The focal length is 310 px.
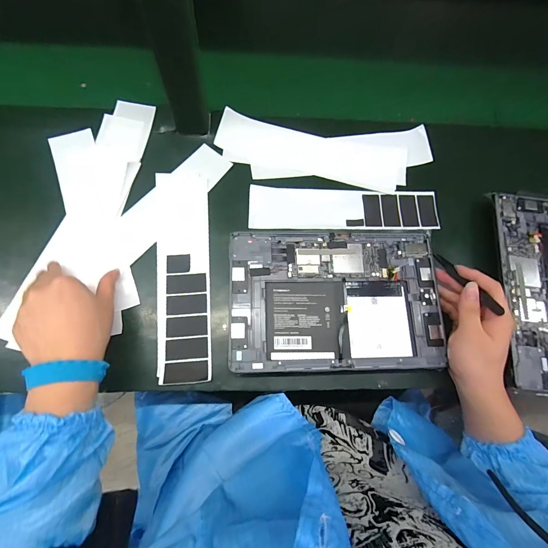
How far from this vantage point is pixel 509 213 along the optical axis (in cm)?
42.4

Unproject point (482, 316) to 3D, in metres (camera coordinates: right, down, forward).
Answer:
(0.231, 0.047, 0.343)

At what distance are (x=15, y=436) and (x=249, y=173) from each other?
37.7cm

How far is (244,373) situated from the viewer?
1.124ft

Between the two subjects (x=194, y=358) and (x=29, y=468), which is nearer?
(x=29, y=468)

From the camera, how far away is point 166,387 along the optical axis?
0.349 m

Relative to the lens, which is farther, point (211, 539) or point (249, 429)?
point (249, 429)

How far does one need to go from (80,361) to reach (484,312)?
0.416 m

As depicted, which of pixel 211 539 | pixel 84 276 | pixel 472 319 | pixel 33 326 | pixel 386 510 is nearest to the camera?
pixel 211 539

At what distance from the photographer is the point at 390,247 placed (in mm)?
398

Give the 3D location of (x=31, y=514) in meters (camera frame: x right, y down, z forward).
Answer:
(-0.193, 0.192, 0.247)

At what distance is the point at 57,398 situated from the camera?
0.893 ft

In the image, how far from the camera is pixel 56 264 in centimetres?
37.2

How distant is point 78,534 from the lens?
0.262 meters

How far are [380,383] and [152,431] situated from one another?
14.71 inches

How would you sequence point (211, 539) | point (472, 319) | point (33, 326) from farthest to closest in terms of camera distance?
point (472, 319), point (33, 326), point (211, 539)

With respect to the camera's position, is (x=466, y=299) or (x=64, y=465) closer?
(x=64, y=465)

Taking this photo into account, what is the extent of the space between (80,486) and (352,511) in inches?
9.19

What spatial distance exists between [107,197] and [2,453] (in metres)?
0.296

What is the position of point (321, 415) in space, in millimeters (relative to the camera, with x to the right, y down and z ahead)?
(58, 172, 376)

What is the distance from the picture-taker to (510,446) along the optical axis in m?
0.318

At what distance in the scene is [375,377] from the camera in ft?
1.253

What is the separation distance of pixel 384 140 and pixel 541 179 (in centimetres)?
57.8
